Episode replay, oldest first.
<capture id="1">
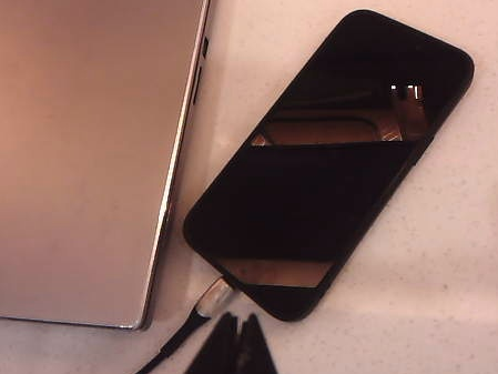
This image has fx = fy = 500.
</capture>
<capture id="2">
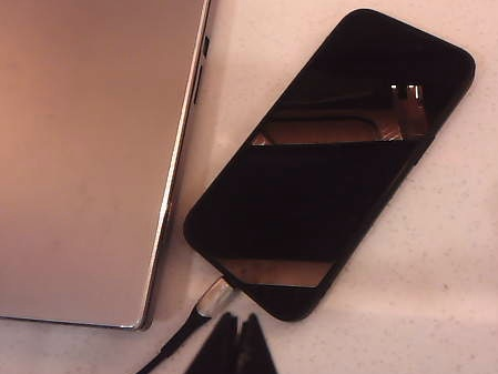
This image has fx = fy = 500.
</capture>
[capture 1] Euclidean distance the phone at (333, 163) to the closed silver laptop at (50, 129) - 16 cm
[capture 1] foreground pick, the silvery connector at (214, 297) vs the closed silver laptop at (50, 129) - the silvery connector
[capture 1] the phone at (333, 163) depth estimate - 25 cm
